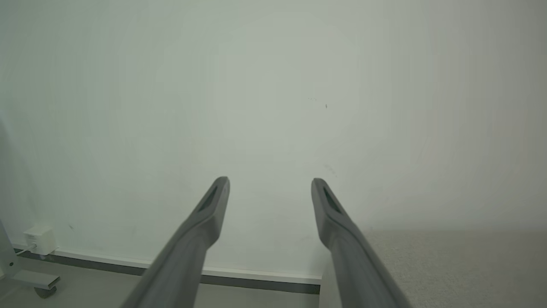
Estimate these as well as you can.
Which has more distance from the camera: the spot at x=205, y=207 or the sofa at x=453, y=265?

The sofa at x=453, y=265.

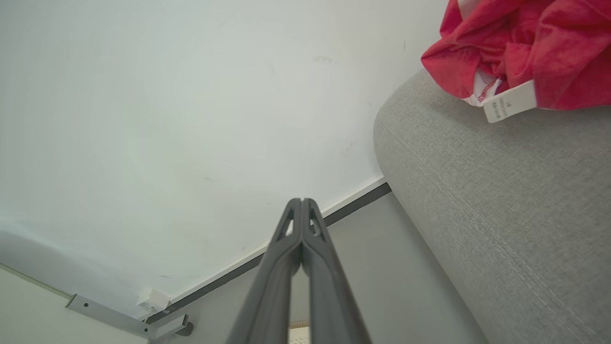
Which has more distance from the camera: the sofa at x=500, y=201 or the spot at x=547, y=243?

The sofa at x=500, y=201.

